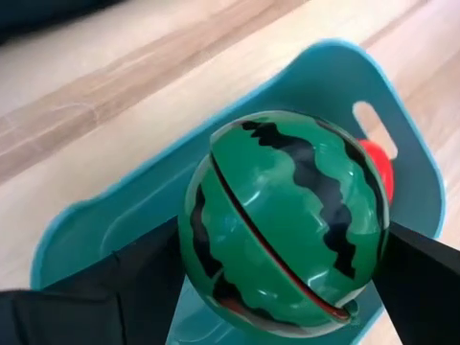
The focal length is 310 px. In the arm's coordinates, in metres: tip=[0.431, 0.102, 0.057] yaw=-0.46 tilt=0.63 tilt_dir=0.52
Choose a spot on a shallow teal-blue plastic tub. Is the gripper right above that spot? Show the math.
Shallow teal-blue plastic tub: pixel (333, 77)
Spot straight below the gripper: (274, 226)
Offset right in the image ≈ 0.038 m
Offset up in the image ≈ 0.069 m
Image right, in the arm's axes = (cos(yaw), sin(yaw)) = (cos(-0.46), sin(-0.46)) = (0.896, -0.444)
Image up, in the arm's axes = (-sin(yaw), cos(yaw)) = (0.444, 0.896)
Move = offset right * image right + offset up * image up = 0.038 * (0.896, -0.444) + 0.069 * (0.444, 0.896) = (0.065, 0.045) m
Target = tip + move = (0.431, 0.102) + (0.065, 0.045) = (0.496, 0.147) m
Distance to move = sqrt(0.065^2 + 0.045^2) = 0.079 m
Lined up (within 0.02 m)? 0.079 >= 0.02, so no
